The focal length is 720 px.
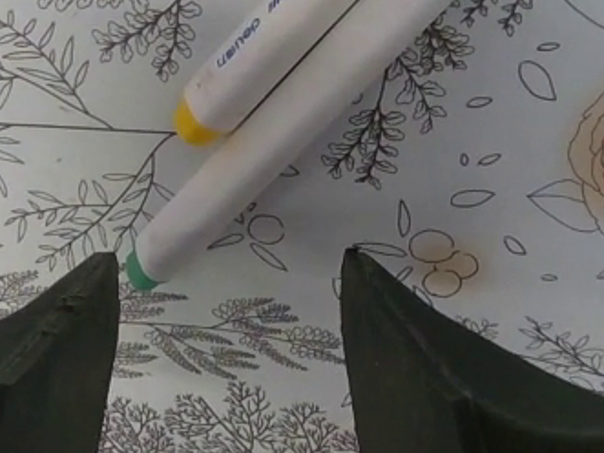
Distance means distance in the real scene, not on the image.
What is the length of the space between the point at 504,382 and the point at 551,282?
3.29 inches

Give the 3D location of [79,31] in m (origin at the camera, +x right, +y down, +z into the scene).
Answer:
(-0.047, -0.041, 0.144)

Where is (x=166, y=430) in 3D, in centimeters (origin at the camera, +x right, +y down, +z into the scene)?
(-3.7, 5.6, 19.8)

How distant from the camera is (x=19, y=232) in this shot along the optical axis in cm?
17.1

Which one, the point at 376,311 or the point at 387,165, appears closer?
the point at 376,311

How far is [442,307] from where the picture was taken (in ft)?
0.554

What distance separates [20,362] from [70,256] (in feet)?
0.295

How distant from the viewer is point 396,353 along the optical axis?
99 millimetres

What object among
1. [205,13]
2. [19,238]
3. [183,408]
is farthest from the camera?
[183,408]

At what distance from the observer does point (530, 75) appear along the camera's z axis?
0.141 m

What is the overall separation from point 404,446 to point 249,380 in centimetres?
9.3

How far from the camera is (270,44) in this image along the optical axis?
0.438 ft

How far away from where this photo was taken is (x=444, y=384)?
8.5cm

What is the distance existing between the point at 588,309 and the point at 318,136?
0.234ft

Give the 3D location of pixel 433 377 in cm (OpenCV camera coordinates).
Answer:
(1.5, 1.7, 8.7)

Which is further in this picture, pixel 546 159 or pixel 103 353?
pixel 546 159

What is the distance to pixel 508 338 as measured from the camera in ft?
0.561

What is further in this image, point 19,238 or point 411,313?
point 19,238

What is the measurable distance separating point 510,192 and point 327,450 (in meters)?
0.086

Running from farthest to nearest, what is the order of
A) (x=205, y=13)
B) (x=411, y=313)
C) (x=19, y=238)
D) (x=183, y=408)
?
(x=183, y=408) → (x=19, y=238) → (x=205, y=13) → (x=411, y=313)

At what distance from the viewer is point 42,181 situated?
163mm

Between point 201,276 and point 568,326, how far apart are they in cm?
8.4

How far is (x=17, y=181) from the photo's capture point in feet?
0.537
